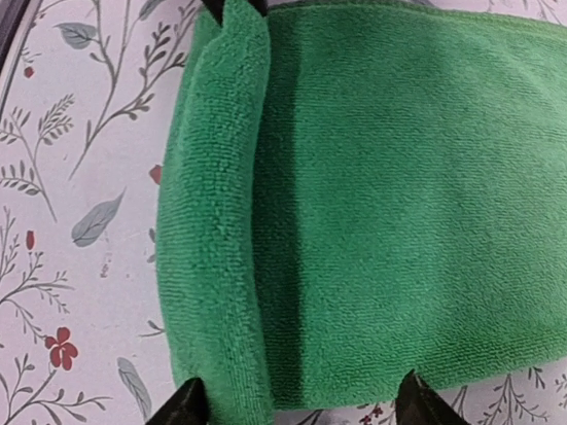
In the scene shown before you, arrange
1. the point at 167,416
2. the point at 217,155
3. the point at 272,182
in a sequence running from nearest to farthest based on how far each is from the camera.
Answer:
the point at 167,416
the point at 217,155
the point at 272,182

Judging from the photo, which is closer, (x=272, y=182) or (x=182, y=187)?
(x=182, y=187)

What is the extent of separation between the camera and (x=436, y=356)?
10.2 cm

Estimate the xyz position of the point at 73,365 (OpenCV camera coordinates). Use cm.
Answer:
(-8.9, 6.4, 12.0)

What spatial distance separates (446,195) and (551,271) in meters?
0.054

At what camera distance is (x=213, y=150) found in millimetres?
91

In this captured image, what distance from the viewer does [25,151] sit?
0.437ft

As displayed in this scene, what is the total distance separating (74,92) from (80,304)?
94mm

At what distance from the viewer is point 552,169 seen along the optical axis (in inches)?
4.33

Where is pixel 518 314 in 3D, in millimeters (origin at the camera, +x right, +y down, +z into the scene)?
(84, 37, 103)

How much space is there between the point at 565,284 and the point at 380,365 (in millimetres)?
81

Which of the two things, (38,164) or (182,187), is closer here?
(182,187)

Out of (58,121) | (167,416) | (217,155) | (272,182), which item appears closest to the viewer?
(167,416)

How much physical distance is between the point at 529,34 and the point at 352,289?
0.456 ft

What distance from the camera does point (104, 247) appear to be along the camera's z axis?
0.126 metres

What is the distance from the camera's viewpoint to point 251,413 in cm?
8.5

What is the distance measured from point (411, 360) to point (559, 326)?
0.064 m

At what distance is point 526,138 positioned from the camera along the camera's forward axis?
11.2cm

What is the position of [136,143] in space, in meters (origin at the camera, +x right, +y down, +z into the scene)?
(-0.059, -0.028, 0.132)

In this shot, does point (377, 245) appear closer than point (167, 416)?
No

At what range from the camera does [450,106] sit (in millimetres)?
115

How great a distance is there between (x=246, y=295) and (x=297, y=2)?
111mm

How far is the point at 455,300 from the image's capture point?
0.105m
